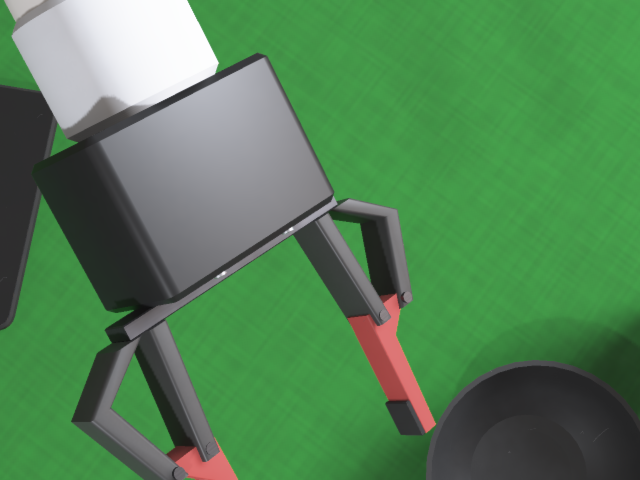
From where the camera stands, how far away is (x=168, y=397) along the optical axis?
0.380 m

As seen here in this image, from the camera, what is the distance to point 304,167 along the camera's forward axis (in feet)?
1.306

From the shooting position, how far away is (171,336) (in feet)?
1.231

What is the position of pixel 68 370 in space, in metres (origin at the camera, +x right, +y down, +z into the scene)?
(-0.150, 0.078, 0.641)

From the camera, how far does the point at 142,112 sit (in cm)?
36.3

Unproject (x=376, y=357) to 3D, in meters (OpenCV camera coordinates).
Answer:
(0.023, 0.048, 0.441)

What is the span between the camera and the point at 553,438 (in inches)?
24.87

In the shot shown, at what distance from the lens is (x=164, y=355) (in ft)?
1.223

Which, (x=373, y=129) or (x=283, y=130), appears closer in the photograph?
(x=283, y=130)

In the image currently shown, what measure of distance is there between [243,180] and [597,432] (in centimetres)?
33.3

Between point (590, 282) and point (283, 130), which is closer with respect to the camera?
point (283, 130)

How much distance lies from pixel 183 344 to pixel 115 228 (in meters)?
0.291

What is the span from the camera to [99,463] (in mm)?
632

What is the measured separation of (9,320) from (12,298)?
0.52 inches

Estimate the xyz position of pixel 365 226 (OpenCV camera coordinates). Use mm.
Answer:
(19, -6, 452)

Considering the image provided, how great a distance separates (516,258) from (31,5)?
0.374 m

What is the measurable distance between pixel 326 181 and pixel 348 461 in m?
0.275

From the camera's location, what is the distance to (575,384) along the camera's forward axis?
2.014ft

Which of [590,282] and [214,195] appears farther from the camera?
[590,282]

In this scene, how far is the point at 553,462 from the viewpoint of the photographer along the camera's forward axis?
2.064 ft

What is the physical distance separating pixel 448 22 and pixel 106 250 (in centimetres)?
37.2
